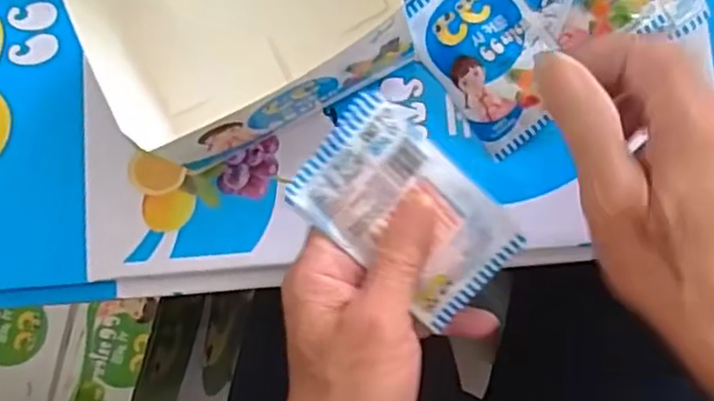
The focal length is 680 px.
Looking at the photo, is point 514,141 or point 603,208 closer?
point 603,208

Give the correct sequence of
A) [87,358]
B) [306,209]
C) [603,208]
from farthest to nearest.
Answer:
[87,358]
[306,209]
[603,208]

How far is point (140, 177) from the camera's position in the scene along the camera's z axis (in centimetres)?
39.9

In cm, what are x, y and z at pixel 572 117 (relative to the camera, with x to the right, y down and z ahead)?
(8.8, -3.4, 27.2)

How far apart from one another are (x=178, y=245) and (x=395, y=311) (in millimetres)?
157

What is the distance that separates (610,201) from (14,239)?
1.069 ft

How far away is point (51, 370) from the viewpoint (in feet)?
2.131

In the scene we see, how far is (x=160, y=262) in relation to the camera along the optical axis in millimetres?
395

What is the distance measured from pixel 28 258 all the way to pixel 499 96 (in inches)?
11.05

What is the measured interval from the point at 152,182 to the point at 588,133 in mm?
248

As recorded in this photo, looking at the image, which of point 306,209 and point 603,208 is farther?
point 306,209

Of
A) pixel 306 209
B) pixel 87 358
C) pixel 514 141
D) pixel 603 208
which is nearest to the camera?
pixel 603 208

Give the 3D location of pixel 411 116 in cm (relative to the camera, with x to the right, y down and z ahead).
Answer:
(3.2, -4.9, 39.3)

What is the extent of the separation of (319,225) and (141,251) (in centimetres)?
12.6

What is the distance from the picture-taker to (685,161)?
0.256m

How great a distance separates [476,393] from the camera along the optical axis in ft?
1.732

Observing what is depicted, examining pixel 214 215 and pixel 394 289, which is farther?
pixel 214 215

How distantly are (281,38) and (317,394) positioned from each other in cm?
21.2

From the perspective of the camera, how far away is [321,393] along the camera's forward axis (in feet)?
0.932

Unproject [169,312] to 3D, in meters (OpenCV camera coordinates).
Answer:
(-0.150, 0.091, 0.562)

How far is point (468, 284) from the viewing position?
0.332 m

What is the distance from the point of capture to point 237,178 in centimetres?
39.6

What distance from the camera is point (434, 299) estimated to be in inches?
13.07
